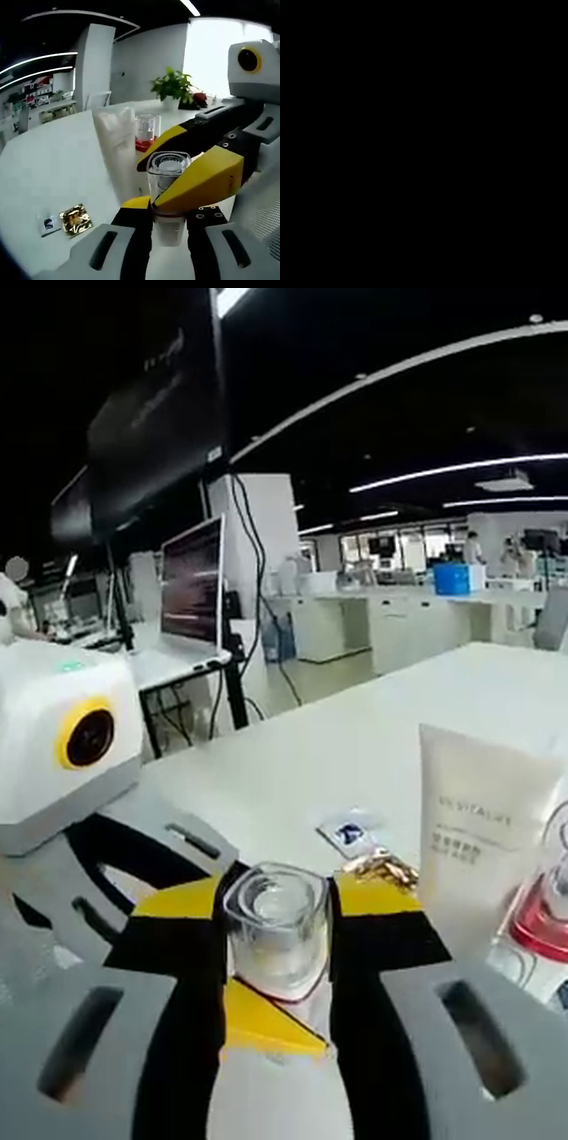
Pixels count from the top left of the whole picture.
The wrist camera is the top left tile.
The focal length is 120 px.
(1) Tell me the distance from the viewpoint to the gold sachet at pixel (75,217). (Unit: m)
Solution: ~0.183 m
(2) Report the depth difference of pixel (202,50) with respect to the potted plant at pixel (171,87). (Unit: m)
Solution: ~0.774 m
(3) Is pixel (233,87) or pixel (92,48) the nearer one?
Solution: pixel (233,87)
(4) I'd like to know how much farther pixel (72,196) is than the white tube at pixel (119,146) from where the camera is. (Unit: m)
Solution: ~0.090 m
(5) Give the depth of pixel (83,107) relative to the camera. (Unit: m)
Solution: ~2.379 m
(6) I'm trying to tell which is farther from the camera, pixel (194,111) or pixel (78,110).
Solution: pixel (78,110)
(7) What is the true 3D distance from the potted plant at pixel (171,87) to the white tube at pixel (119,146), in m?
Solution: ~0.864 m
